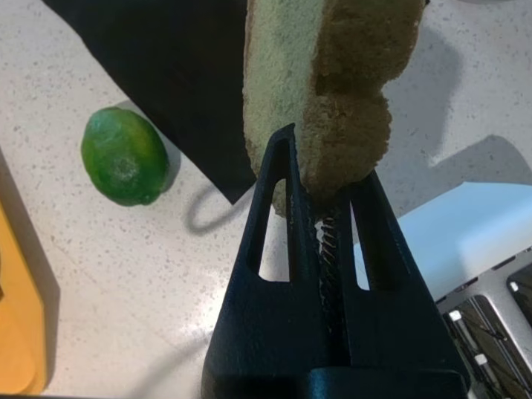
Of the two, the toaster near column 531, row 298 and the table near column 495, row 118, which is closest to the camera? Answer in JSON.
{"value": "toaster"}

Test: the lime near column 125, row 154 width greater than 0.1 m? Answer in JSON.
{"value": false}

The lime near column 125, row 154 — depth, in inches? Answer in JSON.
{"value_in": 14}

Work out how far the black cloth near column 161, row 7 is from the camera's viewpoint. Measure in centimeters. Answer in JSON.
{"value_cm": 40}

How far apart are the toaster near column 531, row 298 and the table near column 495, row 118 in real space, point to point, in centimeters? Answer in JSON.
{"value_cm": 21}

